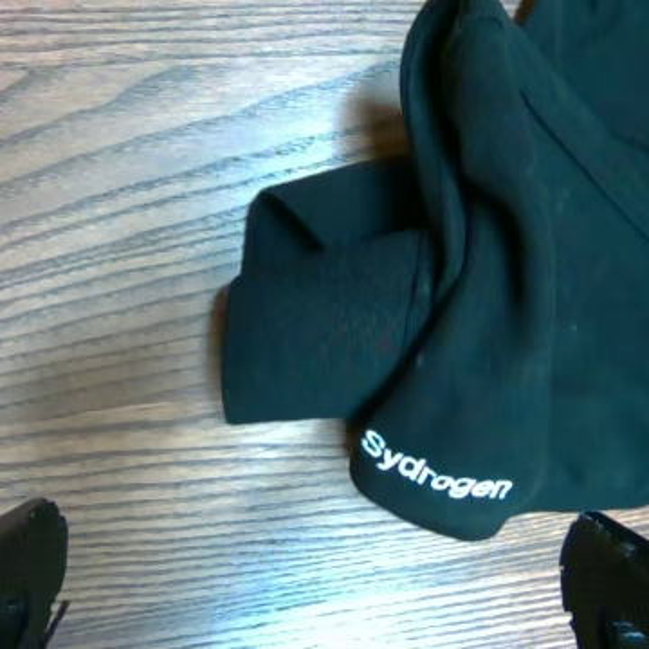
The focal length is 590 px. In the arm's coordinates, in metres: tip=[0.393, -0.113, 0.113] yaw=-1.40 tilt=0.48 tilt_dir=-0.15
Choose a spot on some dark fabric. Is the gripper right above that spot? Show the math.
Dark fabric: pixel (547, 294)
Spot straight below the gripper: (268, 426)
Error right in the image ≈ 0.070 m
Error up in the image ≈ 0.043 m
Image right, in the arm's axes = (cos(yaw), sin(yaw)) = (cos(-1.40), sin(-1.40)) = (0.170, -0.985)
Image up, in the arm's axes = (-sin(yaw), cos(yaw)) = (0.985, 0.170)
Move = error right × image right + error up × image up = 0.070 × (0.170, -0.985) + 0.043 × (0.985, 0.170) = (0.054, -0.062) m
Goal = tip + move = (0.393, -0.113) + (0.054, -0.062) = (0.447, -0.175) m
Length of the move = √(0.054² + (-0.062)²) = 0.082 m
Lined up (within 0.02 m)? 0.082 ≥ 0.02, so no
